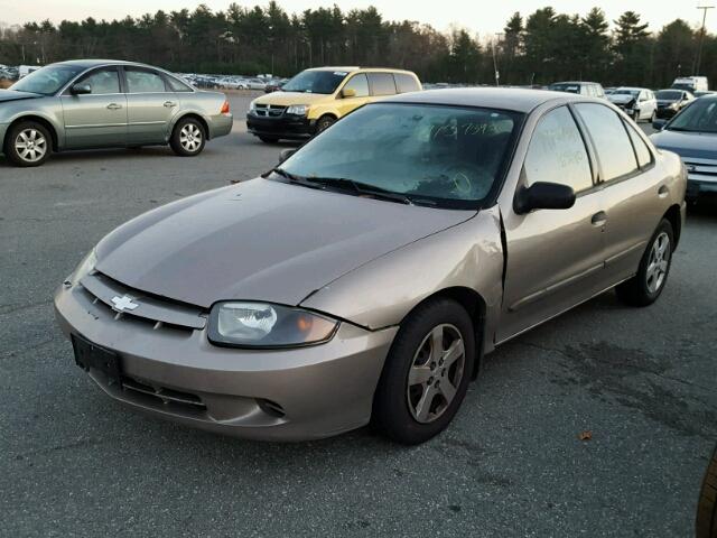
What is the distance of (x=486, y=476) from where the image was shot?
286 cm

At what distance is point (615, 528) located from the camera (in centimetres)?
256

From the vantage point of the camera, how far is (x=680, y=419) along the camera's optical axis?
3.42 metres

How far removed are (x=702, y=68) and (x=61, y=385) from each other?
8946 cm

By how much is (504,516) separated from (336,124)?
2.71 meters

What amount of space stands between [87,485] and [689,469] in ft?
8.19

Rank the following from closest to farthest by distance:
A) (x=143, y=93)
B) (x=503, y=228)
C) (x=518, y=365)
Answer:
1. (x=503, y=228)
2. (x=518, y=365)
3. (x=143, y=93)

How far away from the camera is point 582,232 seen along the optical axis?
3949mm

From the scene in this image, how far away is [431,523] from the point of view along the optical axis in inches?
100

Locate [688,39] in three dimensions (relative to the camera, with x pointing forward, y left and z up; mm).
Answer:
(78500, -37399, 25970)

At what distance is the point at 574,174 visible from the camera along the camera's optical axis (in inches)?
158

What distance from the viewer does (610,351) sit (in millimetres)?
4258

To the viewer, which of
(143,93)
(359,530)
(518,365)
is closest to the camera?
(359,530)

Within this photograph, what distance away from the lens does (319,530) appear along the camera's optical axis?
249 centimetres

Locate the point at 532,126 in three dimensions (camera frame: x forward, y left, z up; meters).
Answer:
(3.77, -0.95, 0.78)

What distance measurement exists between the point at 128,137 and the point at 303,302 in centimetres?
972

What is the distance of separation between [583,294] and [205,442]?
2420 millimetres

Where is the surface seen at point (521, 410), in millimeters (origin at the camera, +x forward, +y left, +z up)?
(3443, -810, -705)

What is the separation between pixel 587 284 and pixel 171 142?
964cm

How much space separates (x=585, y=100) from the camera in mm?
4426

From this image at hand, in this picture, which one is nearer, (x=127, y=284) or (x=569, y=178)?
(x=127, y=284)

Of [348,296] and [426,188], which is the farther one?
[426,188]
